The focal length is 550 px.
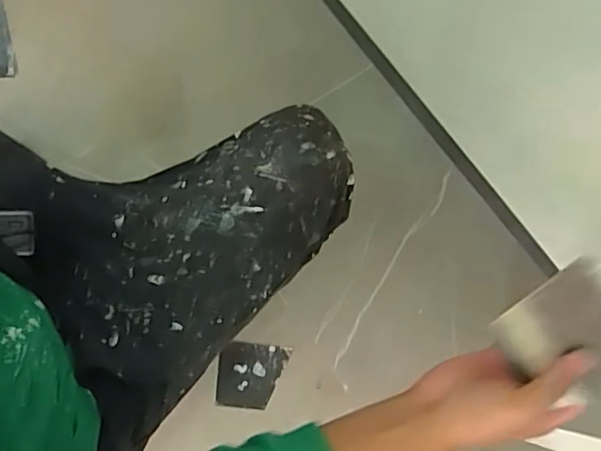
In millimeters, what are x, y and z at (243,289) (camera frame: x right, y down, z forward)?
(-59, 65, 561)

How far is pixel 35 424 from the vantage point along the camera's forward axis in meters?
0.444

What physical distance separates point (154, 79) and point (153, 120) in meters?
0.088

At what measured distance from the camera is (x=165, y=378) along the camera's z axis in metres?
0.552

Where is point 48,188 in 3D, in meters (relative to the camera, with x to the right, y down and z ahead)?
(-0.307, -0.045, 0.663)

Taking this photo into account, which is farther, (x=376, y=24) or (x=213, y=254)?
(x=376, y=24)

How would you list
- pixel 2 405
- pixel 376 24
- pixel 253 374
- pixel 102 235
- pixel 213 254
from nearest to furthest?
pixel 2 405 < pixel 213 254 < pixel 102 235 < pixel 376 24 < pixel 253 374

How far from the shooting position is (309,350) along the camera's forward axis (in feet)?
2.966

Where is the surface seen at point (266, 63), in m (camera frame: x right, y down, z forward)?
(-0.060, -0.283, 0.950)

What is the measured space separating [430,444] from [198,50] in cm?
79.9

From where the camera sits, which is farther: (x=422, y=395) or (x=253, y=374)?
(x=253, y=374)

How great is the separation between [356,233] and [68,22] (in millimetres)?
684

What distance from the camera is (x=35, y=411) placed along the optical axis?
448 mm

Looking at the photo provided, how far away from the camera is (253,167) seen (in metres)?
0.578

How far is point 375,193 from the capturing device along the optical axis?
93.9cm

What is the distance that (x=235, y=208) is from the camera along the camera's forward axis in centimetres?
55.8

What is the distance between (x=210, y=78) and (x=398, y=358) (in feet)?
1.890

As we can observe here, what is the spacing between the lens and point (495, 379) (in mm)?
438

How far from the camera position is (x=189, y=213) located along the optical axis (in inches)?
22.10

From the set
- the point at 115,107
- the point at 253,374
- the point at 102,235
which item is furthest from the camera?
the point at 115,107

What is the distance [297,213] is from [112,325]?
218mm

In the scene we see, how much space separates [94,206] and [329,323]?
0.422m

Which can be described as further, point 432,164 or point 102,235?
point 432,164
